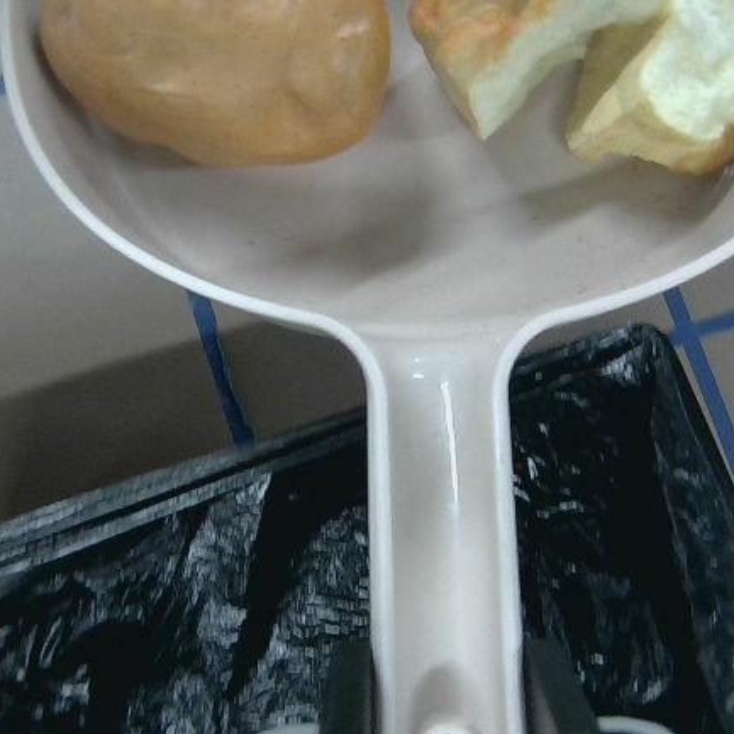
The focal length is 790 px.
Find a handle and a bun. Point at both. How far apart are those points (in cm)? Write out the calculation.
Handle: pixel (441, 504), depth ≈ 16.6 cm
Bun: pixel (231, 83), depth ≈ 22.0 cm
Offset across the image ≈ 12.4 cm
Depth offset = 22.0 − 16.6 = 5.4 cm
Straight-line distance = √(offset across the image² + depth offset²) = √(12.4² + 5.4²) = 13.5 cm
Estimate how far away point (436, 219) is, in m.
0.242
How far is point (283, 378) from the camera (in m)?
0.405
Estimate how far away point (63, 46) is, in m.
0.207
